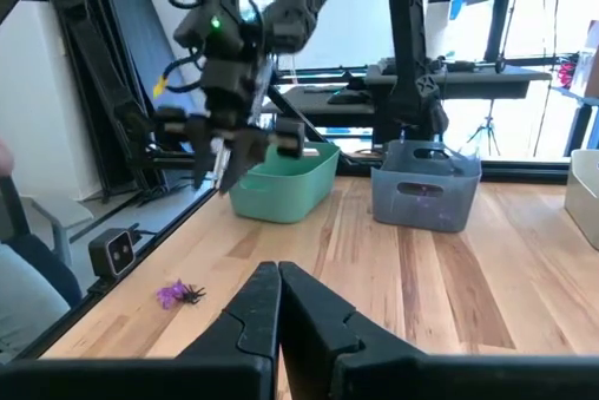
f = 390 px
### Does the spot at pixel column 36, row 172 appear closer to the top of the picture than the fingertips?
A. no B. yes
B

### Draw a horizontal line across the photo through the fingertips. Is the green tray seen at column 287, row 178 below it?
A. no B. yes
A

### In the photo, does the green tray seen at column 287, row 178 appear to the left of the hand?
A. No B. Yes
A

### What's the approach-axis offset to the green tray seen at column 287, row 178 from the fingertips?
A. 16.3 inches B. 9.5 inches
A

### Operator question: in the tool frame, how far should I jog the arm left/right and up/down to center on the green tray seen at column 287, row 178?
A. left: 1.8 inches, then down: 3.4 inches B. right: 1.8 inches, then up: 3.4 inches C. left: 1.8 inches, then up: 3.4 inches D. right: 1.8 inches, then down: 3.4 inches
D

